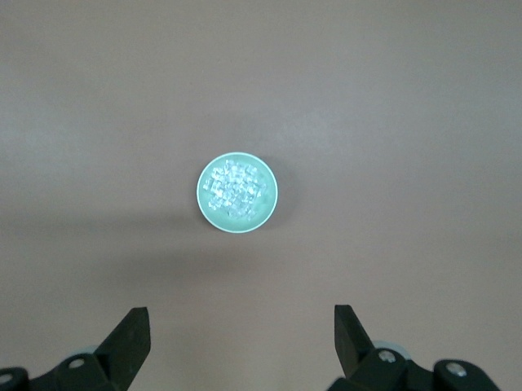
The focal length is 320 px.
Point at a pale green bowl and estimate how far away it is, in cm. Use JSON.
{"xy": [218, 217], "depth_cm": 55.3}
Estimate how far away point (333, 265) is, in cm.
59.6
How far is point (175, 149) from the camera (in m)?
0.569
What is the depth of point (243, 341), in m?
0.608
